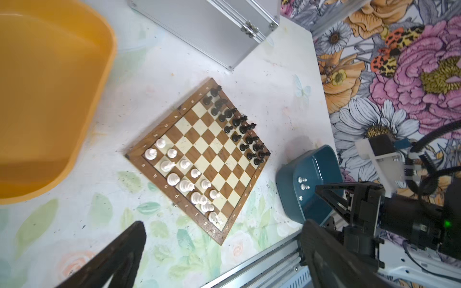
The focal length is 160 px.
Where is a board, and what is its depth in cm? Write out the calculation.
Location: (192, 133)
Opposite edges: (167, 116), (248, 195)
Span in pixels = √((248 - 167)² + (195 - 116)²) = 113 px
Physical span ≈ 23.8 cm
Depth = focal length · physical span / span in pixels = 160 · 23.8 / 113 = 33.7 cm
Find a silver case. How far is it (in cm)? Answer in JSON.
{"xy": [226, 27], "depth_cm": 32.1}
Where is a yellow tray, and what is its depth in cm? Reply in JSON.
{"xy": [58, 44], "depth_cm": 24.7}
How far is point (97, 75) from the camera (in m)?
0.266
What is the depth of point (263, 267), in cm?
38.2
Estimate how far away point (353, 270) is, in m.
0.062
